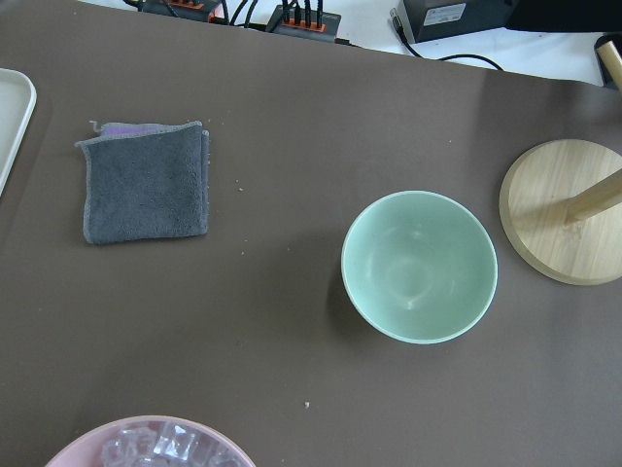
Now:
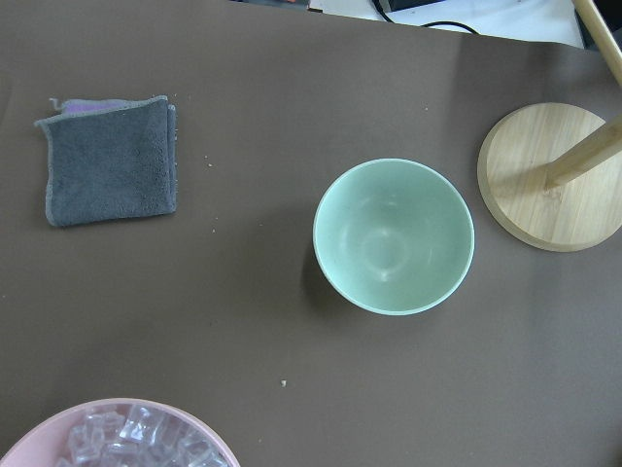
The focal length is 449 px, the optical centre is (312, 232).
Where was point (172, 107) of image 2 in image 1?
[206, 132]
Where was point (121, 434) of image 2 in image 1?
[156, 450]
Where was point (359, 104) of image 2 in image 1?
[385, 135]
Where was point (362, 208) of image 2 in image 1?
[387, 237]
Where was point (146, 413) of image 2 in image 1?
[180, 431]
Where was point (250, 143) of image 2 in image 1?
[279, 169]
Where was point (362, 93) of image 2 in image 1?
[389, 125]
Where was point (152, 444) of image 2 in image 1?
[184, 461]
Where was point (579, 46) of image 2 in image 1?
[599, 84]
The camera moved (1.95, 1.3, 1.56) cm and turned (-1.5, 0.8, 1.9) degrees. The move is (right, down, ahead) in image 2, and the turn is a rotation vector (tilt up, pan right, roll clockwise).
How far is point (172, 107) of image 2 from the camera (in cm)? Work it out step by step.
Match in image 1: (206, 132)
Lens distortion: small
With the camera's turn undone = (206, 132) rotated by (1.5, -0.8, -1.9) degrees = (195, 123)
Shift in x = 195 - 172 = 23 px
Pixels from centre = 195 - 312 = -117 px
Depth = (focal length * move right - pixels from centre * move ahead) / shift = (449 * 1.95 - (-117) * 1.56) / 23 = (875.55 - (-182.52)) / 23 = 1058.07 / 23 = 46.0 cm
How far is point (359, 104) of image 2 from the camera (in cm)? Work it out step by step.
Match in image 1: (385, 135)
Lens distortion: small
With the camera's turn undone = (385, 135) rotated by (1.5, -0.8, -1.9) degrees = (376, 121)
Shift in x = 376 - 359 = 17 px
Pixels from centre = 376 - 312 = 64 px
Depth = (focal length * move right - pixels from centre * move ahead) / shift = (449 * 1.95 - 64 * 1.56) / 17 = (875.55 - 99.84) / 17 = 775.71 / 17 = 45.6 cm
